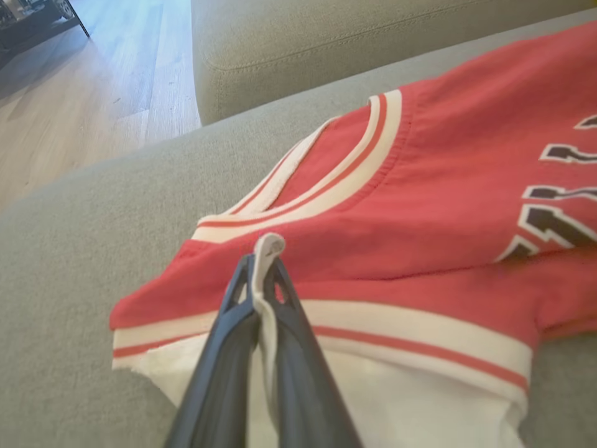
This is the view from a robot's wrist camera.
**Question:** How far back from the lens is point (183, 368)?
**Answer:** Around 10.3 cm

**Question:** Report the depth difference of point (52, 201) with respect to point (522, 124).
**Answer:** Around 8.1 cm

**Question:** Depth estimate for point (191, 312), please.
**Answer:** Around 11.8 cm

**Question:** What's the camera's distance to point (316, 108)?
**Answer:** Around 24.3 cm

**Question:** Tell me how far into the scene point (111, 277) sits, measured from the camera.
**Answer:** Around 16.5 cm

**Question:** How far into the scene is point (315, 193), counting from the camera?
**Answer:** Around 15.0 cm

**Question:** Work out how far point (111, 277) is from point (191, 312).
**Answer:** Around 8.1 cm

